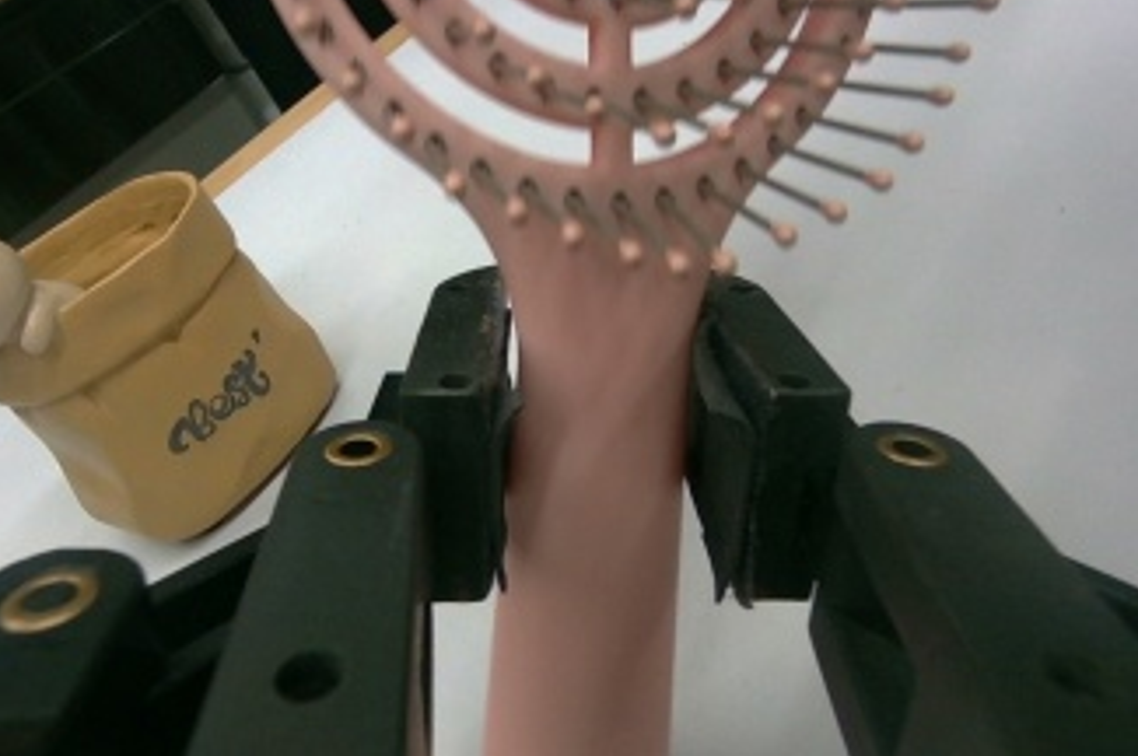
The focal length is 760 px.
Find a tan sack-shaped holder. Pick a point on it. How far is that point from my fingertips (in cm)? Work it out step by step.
Where the fingertips would meet: at (610, 377), depth ≈ 11.2 cm
Tan sack-shaped holder: at (180, 386), depth ≈ 20.0 cm
Forward = object depth − fingertip depth = 20.0 − 11.2 = 8.8 cm
Right of the fingertips ≈ -10.6 cm
Down from the fingertips ≈ 0.4 cm
Total distance = √(forward² + right² + down²) = √(8.8² + (-10.6)² + 0.4²) = 13.8 cm
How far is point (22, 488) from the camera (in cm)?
28.2
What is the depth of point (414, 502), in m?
0.069
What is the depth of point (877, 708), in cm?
6.9
